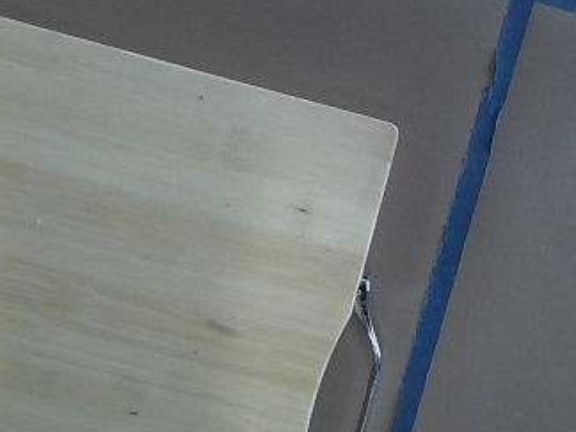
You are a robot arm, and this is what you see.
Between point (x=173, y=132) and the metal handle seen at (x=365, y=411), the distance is 14 cm.
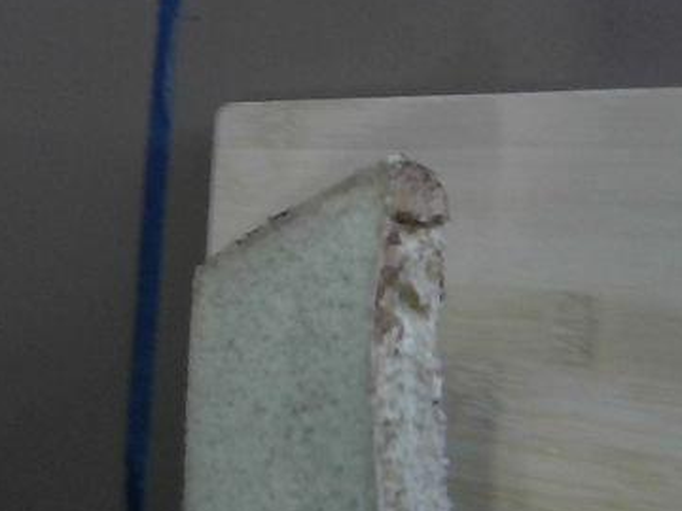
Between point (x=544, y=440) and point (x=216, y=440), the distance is 9 cm.
